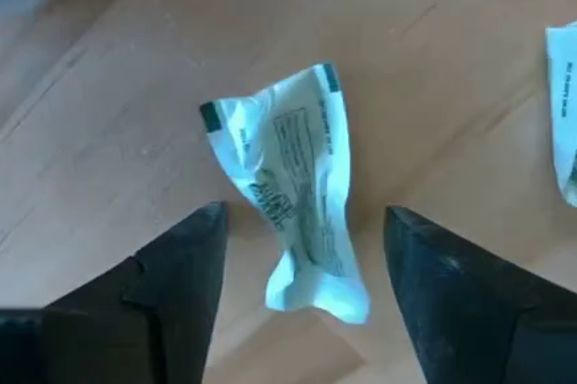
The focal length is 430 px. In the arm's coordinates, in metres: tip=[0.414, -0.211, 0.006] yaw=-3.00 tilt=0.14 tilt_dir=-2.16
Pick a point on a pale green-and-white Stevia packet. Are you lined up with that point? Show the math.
Pale green-and-white Stevia packet: pixel (295, 162)
Going straight down, the gripper lands at: (311, 227)
Offset right in the picture ≈ -0.005 m
Offset up in the picture ≈ 0.019 m
Picture right, in the arm's axes = (cos(yaw), sin(yaw)) = (cos(-3.00), sin(-3.00)) = (-0.990, -0.141)
Picture up, in the arm's axes = (-sin(yaw), cos(yaw)) = (0.141, -0.990)
Move = offset right × picture right + offset up × picture up = -0.005 × (-0.990, -0.141) + 0.019 × (0.141, -0.990) = (0.008, -0.018) m
Goal = tip + move = (0.414, -0.211) + (0.008, -0.018) = (0.422, -0.229) m
Distance to move = √(0.008² + (-0.018)²) = 0.01970 m
Lined up (within 0.02 m)? 0.01970 < 0.02, so yes
